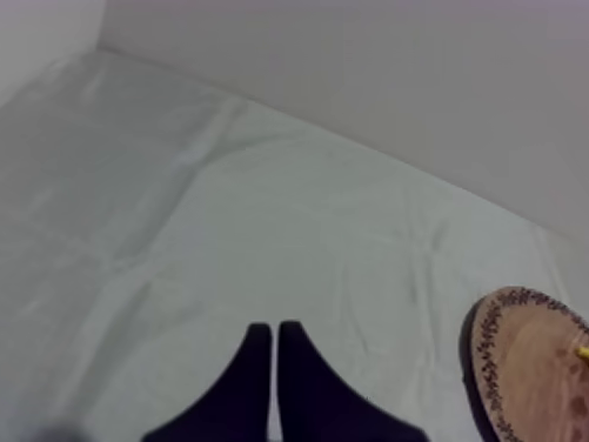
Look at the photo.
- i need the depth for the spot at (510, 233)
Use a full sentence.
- The distance from the camera to the spot at (510, 233) is 56.8 cm.
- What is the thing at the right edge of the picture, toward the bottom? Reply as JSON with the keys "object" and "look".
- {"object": "round plate-like item", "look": "tan or pinkish middle with a dark patterned rim"}
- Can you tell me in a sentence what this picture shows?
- Two dark gripper fingers point in from the bottom over a pale, creased covering, with a round, dark-rimmed item partly in view at the lower right and a plain, light grey area behind.
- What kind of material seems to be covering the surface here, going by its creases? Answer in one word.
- Sheet
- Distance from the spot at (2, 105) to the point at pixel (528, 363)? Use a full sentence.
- The 3D distance between the point at pixel (528, 363) and the spot at (2, 105) comes to 62.1 cm.
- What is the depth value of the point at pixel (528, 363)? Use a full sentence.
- Measured from the camera, the point at pixel (528, 363) is 38.2 cm away.
